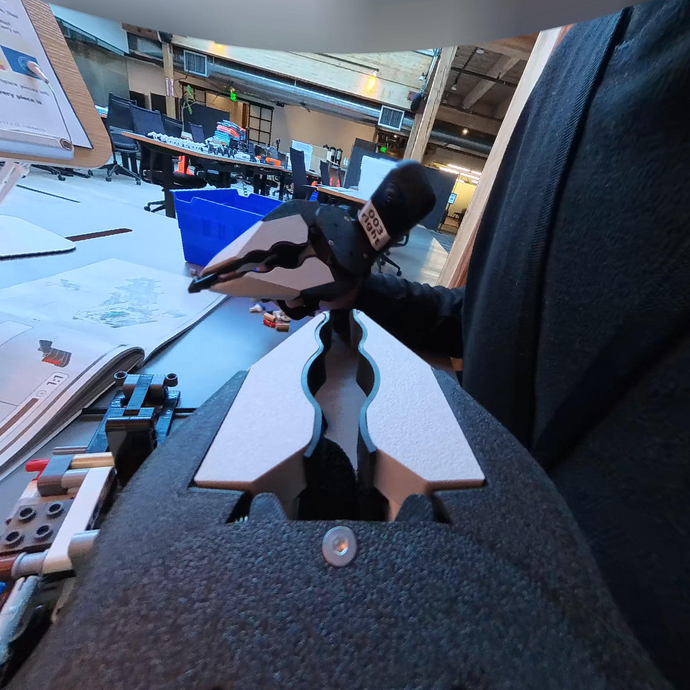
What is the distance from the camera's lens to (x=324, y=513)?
17.9cm

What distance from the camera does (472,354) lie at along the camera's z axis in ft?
0.712

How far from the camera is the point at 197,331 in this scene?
12.33 inches

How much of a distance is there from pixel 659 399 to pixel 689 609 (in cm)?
7.9

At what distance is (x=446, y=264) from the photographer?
90.0cm

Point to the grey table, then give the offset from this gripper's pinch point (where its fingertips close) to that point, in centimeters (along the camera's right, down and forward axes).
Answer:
[209,347], offset (-13.9, 1.7, 14.3)

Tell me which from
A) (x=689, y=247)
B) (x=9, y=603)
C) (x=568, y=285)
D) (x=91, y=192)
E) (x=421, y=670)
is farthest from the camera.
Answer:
(x=91, y=192)

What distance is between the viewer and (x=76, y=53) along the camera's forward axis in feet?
16.230

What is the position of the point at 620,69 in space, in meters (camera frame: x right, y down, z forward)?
(0.125, -0.125, 0.131)

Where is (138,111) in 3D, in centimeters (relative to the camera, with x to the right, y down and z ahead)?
(-205.7, -231.7, 287.9)

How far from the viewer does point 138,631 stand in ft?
0.134

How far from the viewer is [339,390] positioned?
11.34 inches

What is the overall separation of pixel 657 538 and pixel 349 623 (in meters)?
0.138

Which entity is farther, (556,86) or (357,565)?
(556,86)

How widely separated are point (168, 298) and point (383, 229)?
0.271m

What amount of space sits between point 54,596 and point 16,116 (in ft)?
1.537

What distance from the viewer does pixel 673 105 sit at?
0.362ft

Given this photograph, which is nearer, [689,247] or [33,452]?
[689,247]
